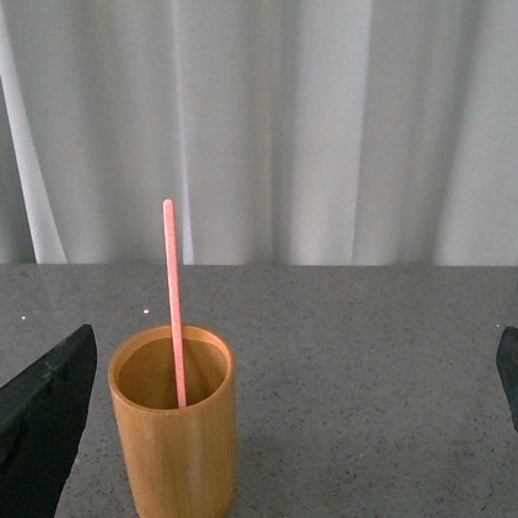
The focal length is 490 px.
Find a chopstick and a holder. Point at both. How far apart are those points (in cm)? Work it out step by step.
Chopstick: at (174, 298), depth ≈ 34.3 cm
Holder: at (174, 432), depth ≈ 28.9 cm
Offset across the image ≈ 7.3 cm
Depth offset = 34.3 - 28.9 = 5.4 cm
Distance = sqrt(offset across the image^2 + depth offset^2) = sqrt(7.3^2 + 5.4^2) = 9.1 cm
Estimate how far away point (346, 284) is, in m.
0.609
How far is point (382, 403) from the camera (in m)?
0.446
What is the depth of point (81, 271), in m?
0.642
